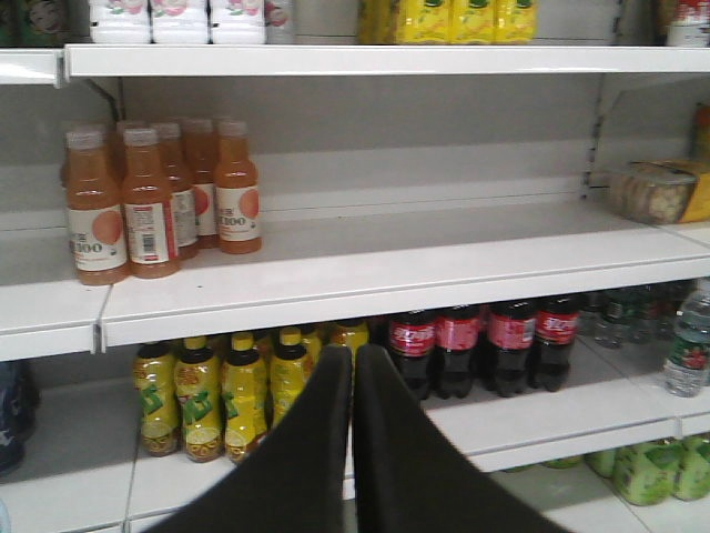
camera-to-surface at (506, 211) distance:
107 cm
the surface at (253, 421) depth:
81 cm
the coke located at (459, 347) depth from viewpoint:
95 cm
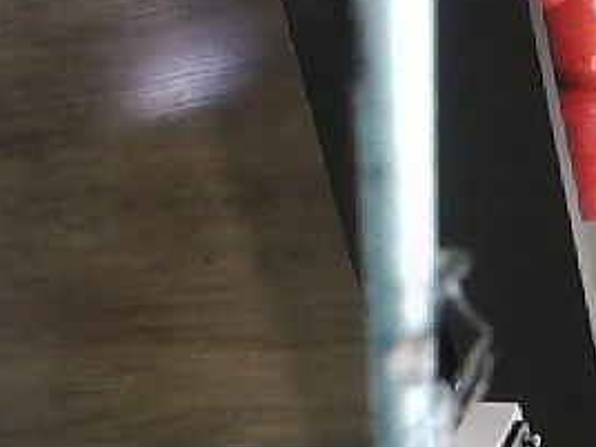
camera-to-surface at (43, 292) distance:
98 cm
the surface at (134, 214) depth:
90 cm
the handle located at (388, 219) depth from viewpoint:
8 cm
